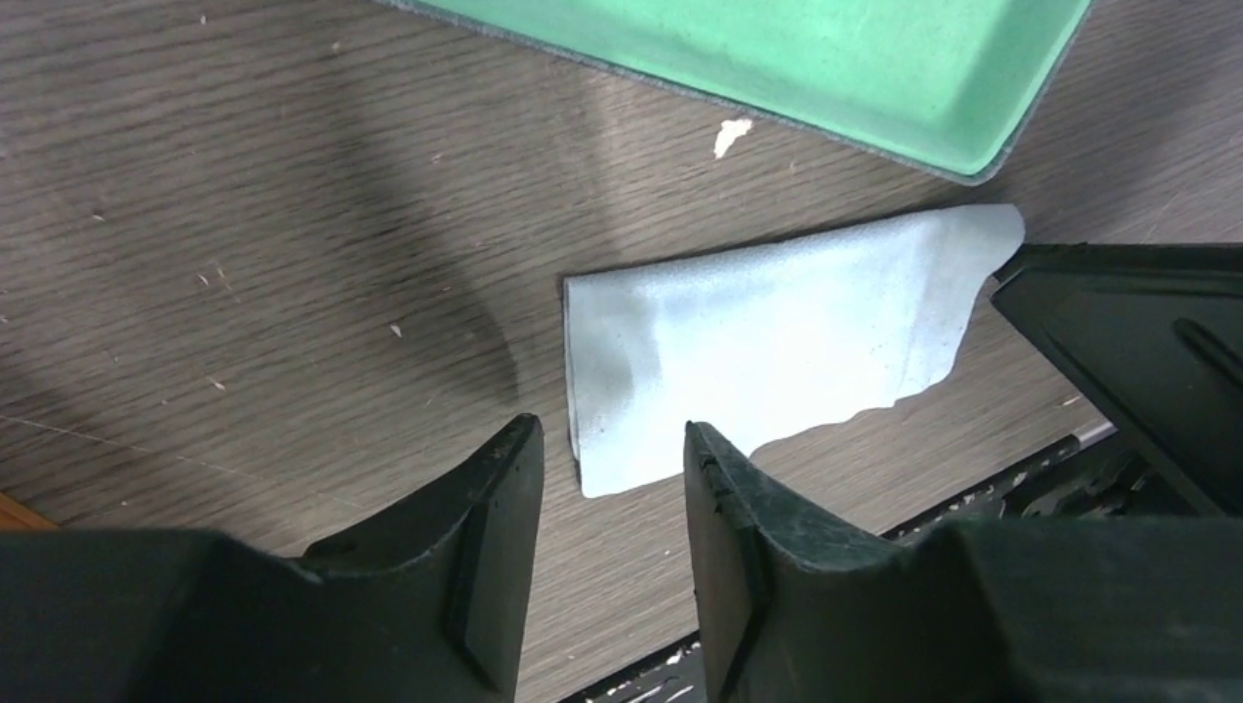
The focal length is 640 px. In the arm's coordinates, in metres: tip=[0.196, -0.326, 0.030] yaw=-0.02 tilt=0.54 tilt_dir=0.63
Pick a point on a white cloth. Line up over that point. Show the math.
White cloth: at (770, 337)
Going straight down, the gripper lands at: (586, 398)
Offset right in the image ≈ 0.054 m
Offset up in the image ≈ 0.005 m
Image right, in the arm's axes = (cos(yaw), sin(yaw)) = (cos(-0.02), sin(-0.02)) = (1.000, -0.020)
Image up, in the arm's axes = (-sin(yaw), cos(yaw)) = (0.020, 1.000)
Move = offset right * image right + offset up * image up = 0.054 * (1.000, -0.020) + 0.005 * (0.020, 1.000) = (0.054, 0.004) m
Target = tip + move = (0.196, -0.326) + (0.054, 0.004) = (0.250, -0.322) m
Distance to move = sqrt(0.054^2 + 0.004^2) = 0.054 m
Lined up already (within 0.02 m)? 0.054 >= 0.02, so no
